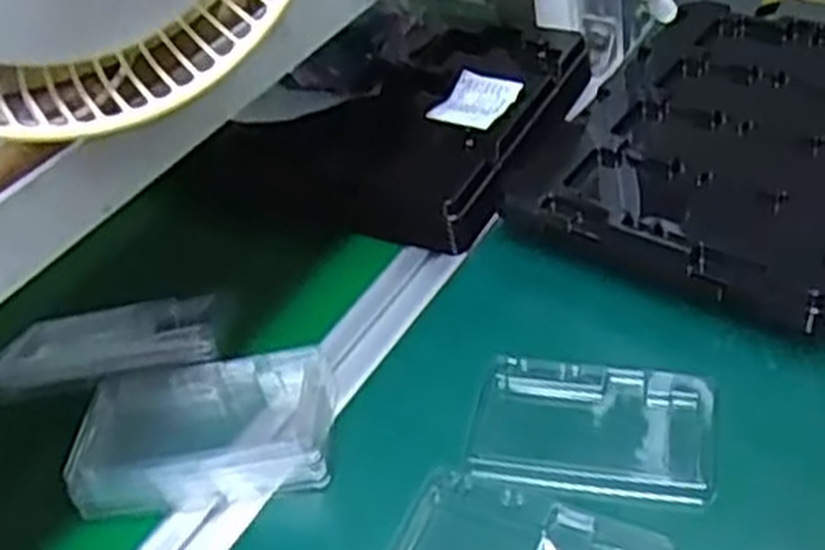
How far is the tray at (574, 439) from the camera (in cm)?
51.9
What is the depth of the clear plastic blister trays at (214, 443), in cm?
52.9
